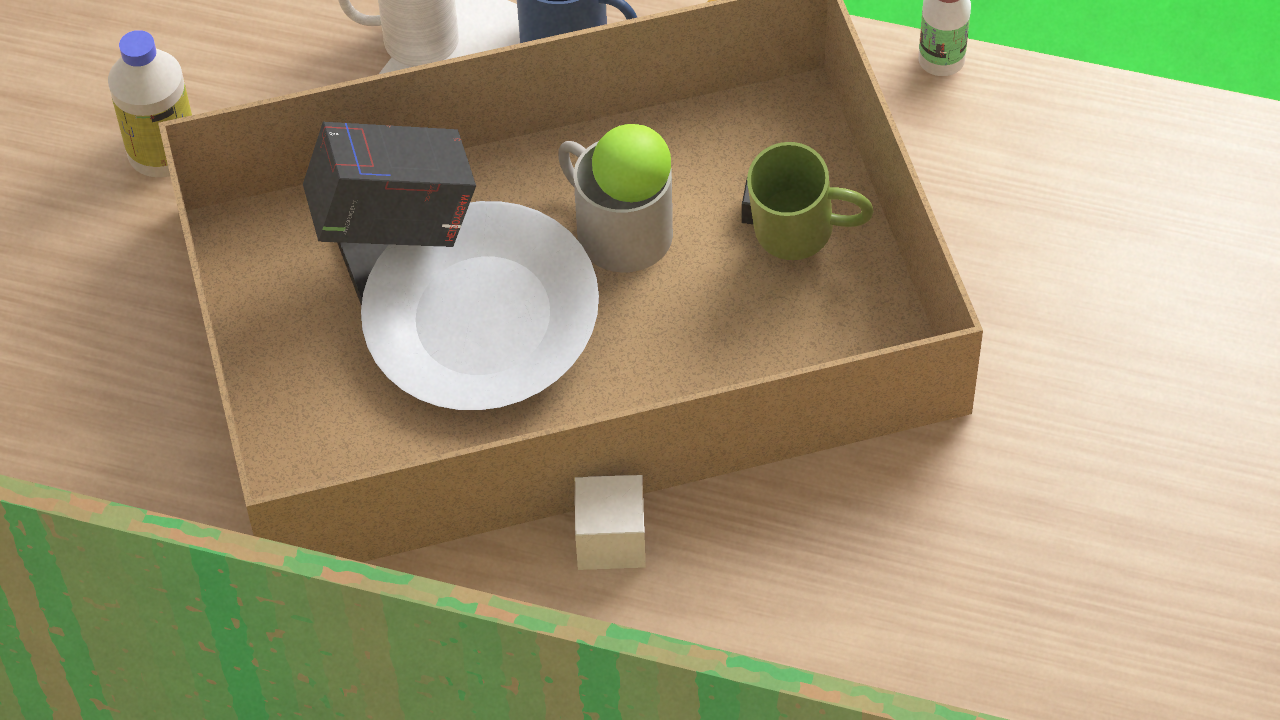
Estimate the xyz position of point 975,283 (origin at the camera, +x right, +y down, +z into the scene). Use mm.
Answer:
(289, -66, 2461)

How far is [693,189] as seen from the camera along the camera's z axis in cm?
252.3

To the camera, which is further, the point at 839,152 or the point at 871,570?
the point at 839,152

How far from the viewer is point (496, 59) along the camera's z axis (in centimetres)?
247.1

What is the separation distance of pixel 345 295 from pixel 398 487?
0.280m

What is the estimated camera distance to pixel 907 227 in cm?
243.2

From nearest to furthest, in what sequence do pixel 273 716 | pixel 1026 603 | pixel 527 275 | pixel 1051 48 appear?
pixel 273 716
pixel 1026 603
pixel 527 275
pixel 1051 48

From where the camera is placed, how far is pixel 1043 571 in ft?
7.529

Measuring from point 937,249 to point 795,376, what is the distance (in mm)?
180

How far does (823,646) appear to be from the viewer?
226.0 centimetres

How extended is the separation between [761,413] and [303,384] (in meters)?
0.400

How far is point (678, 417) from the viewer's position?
2.268m

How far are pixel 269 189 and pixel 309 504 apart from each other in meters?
0.408

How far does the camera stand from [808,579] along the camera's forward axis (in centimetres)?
229.5

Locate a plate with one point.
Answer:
(482, 309)

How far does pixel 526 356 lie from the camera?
2408 millimetres

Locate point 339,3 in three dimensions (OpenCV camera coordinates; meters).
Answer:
(-0.273, -0.324, 2.592)

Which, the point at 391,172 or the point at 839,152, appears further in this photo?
the point at 839,152
